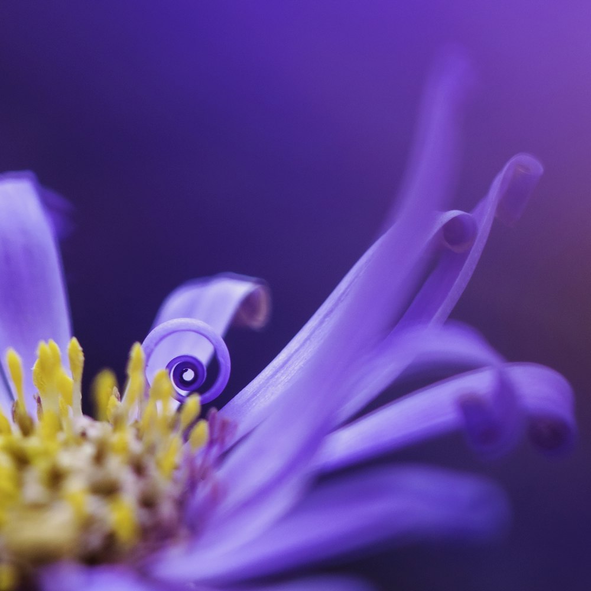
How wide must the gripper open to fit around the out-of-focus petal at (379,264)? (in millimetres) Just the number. 3
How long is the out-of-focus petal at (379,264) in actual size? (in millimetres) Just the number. 19
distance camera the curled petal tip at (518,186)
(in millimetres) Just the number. 64
